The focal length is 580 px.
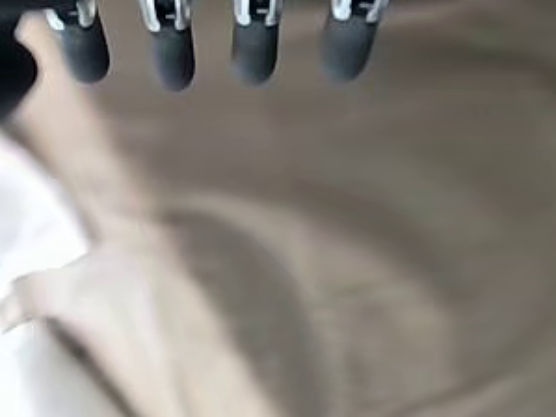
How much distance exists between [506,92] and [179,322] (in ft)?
0.96

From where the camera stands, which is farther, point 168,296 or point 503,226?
point 503,226

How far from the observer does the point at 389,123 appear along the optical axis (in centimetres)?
41.0

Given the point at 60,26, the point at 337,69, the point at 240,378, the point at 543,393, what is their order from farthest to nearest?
the point at 543,393, the point at 240,378, the point at 337,69, the point at 60,26

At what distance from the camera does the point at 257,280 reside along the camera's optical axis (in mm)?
353

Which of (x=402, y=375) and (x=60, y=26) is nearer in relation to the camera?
(x=60, y=26)

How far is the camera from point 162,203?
34.8cm

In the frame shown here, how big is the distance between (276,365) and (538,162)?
245 millimetres

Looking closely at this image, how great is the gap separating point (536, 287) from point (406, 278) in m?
0.10

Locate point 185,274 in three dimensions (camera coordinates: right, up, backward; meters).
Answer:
(-0.055, -0.039, -0.344)

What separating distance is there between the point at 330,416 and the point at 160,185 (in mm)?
164

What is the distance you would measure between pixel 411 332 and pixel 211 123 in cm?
17.5

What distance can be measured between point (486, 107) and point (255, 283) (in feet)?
0.72

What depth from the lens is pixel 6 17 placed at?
57 mm

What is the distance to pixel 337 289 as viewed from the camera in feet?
1.21

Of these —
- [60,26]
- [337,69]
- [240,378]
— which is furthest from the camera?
[240,378]

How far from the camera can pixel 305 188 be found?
1.230 ft

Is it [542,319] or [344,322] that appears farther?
[542,319]

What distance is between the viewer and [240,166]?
36.4cm

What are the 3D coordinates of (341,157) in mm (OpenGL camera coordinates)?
(39, 33, -390)

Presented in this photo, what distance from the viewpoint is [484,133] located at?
0.44m

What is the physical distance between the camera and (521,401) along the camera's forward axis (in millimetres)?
400

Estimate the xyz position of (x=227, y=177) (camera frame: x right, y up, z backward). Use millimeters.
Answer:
(-31, 19, -360)
